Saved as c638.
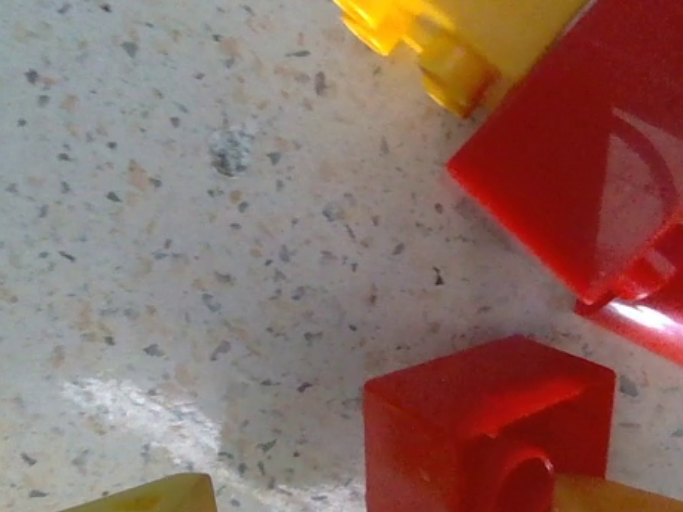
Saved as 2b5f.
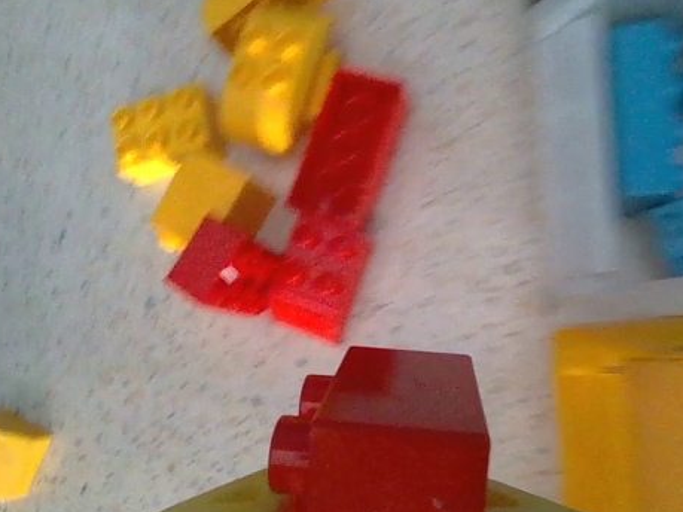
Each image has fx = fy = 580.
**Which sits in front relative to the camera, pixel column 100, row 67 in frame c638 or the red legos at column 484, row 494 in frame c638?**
the red legos at column 484, row 494 in frame c638

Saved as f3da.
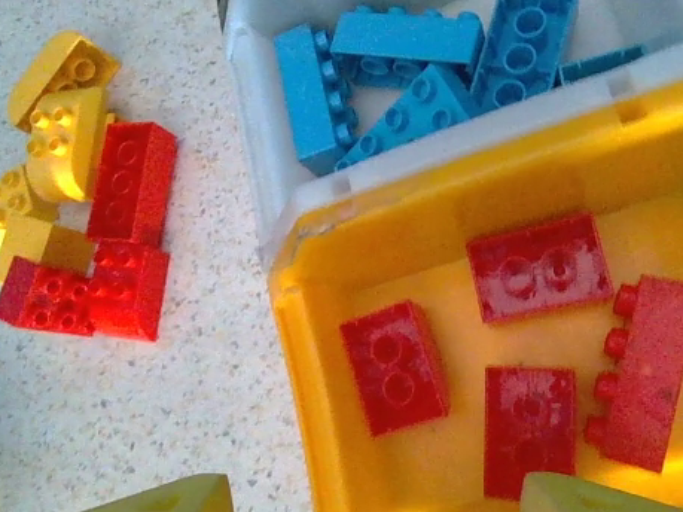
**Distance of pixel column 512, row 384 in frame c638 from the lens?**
approx. 8.2cm

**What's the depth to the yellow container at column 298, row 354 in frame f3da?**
approx. 23.2cm

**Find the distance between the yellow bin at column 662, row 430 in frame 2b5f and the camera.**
approx. 20.6cm

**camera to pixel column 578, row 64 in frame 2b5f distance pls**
approx. 20.1cm

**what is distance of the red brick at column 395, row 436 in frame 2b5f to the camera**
approx. 5.8cm

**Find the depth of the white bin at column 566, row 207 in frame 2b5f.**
approx. 19.9cm

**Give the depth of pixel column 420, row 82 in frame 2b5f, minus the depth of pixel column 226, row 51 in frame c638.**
15.8cm

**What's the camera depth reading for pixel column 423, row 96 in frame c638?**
approx. 10.0cm

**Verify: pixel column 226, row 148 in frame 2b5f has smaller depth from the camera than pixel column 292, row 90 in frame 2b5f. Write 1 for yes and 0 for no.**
0

